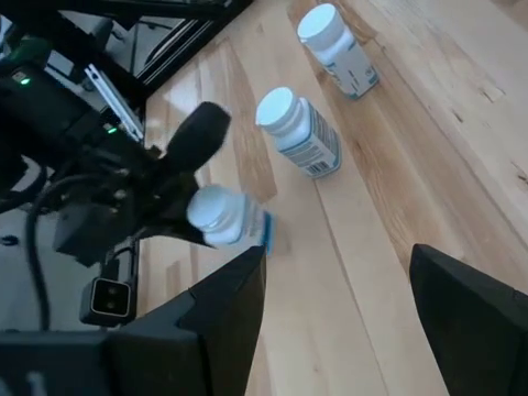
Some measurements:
1. Measuring how far the tiny bottle located at (232, 220) is from the small white-capped bottle located at (326, 34), with the tape's end hooked on the small white-capped bottle located at (326, 34), which way does the tape run across the photo: left or right? Answer in JSON.
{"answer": "left"}
2. In the camera image, which one lacks the other on its right side: the tiny bottle located at (232, 220) or the small white-capped bottle located at (326, 34)? Answer in JSON.
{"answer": "the small white-capped bottle"}
